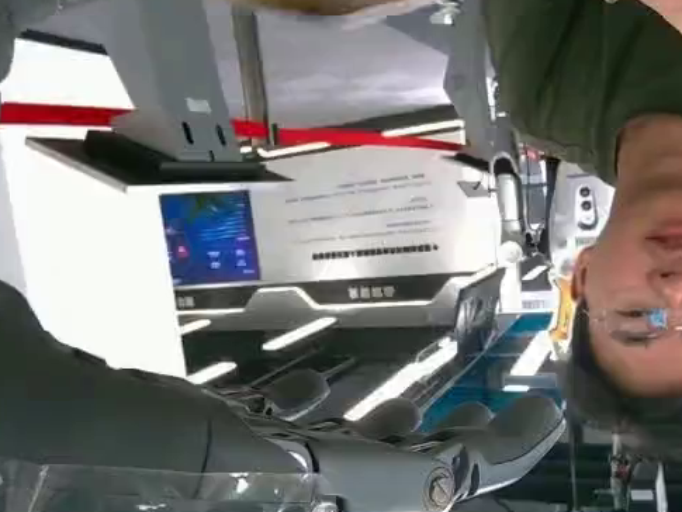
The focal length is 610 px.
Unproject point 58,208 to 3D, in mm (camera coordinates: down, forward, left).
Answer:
(-236, 3208, 1414)

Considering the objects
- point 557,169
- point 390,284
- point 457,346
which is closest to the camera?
point 557,169

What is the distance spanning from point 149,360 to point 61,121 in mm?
2458

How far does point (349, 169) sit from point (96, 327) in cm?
381.5

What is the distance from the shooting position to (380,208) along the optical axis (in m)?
6.588

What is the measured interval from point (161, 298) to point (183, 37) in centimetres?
259.1

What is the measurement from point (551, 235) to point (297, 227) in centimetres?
517.0

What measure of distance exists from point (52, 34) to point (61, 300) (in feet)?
4.291

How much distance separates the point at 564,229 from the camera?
180.4cm

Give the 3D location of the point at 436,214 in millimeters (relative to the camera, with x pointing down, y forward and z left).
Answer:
(-441, 6415, -1030)

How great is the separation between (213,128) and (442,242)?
207.42 inches

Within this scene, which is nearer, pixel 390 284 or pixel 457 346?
pixel 457 346

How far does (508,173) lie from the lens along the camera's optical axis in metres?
1.990

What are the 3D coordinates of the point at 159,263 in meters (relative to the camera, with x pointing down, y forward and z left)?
(0.048, 3.720, 1.064)

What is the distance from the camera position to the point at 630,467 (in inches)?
71.87

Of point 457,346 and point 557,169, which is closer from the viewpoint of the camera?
point 557,169

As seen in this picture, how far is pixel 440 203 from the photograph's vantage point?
6386 millimetres

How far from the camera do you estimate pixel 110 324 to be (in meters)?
3.406

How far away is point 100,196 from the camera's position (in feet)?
11.199

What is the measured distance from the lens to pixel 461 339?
15.526 ft

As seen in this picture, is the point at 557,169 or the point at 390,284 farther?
the point at 390,284

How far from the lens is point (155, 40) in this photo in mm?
1261

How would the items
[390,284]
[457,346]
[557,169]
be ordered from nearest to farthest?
[557,169], [457,346], [390,284]
